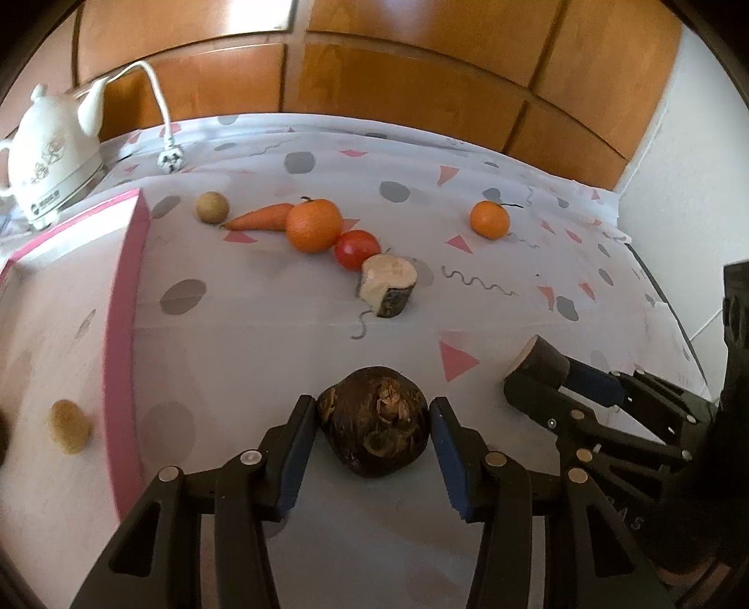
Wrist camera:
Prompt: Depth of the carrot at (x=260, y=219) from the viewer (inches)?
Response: 7.3 in.

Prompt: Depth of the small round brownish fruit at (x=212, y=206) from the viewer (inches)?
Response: 7.0 in.

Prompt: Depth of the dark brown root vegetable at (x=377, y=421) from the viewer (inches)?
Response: 4.0 in.

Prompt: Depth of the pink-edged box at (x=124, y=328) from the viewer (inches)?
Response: 4.3 in.

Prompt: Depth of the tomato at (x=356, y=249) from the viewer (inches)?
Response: 6.8 in.

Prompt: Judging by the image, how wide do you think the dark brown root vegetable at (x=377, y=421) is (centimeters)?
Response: 4.3 cm.

